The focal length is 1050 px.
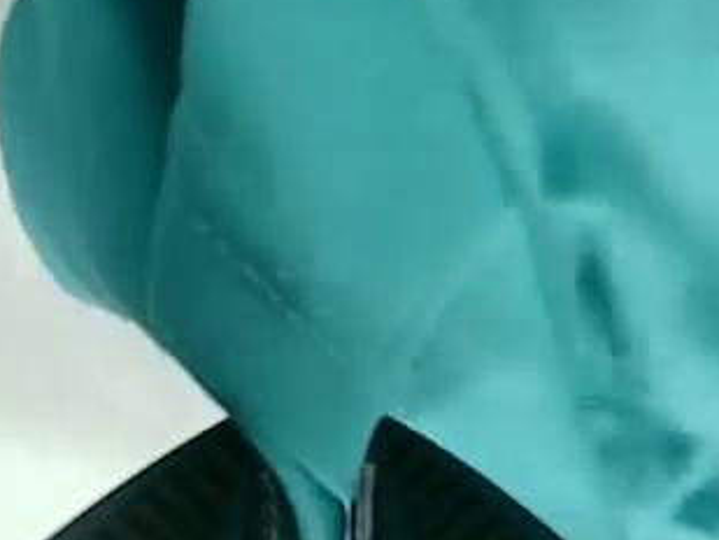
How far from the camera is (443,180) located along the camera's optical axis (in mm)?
159

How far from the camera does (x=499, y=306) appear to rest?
6.55 inches

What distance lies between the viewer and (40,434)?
192mm

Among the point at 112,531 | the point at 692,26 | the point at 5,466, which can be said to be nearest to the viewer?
the point at 112,531

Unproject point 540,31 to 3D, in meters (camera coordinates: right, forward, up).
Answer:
(0.026, 0.152, 0.035)

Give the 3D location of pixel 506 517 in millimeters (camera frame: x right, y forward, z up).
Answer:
(15, 108, -26)

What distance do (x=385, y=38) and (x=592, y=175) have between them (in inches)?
1.50

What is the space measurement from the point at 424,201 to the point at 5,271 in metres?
0.07

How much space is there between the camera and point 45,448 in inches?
7.63

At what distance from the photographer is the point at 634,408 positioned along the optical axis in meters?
0.17

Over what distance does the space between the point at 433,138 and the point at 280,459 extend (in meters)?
0.06

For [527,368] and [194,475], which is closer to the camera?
[194,475]

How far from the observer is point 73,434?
0.19 m

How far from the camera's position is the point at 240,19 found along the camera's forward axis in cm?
14.6

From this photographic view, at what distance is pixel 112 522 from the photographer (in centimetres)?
10.6

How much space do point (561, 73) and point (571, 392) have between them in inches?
2.09

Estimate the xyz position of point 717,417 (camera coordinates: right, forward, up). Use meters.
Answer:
(0.059, 0.173, -0.024)

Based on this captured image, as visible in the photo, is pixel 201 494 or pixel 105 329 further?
pixel 105 329

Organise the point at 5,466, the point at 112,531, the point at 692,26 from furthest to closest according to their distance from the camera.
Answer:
the point at 5,466
the point at 692,26
the point at 112,531

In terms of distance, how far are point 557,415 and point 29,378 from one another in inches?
3.65

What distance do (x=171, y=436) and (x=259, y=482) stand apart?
0.08m

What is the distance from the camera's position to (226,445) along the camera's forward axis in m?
0.12
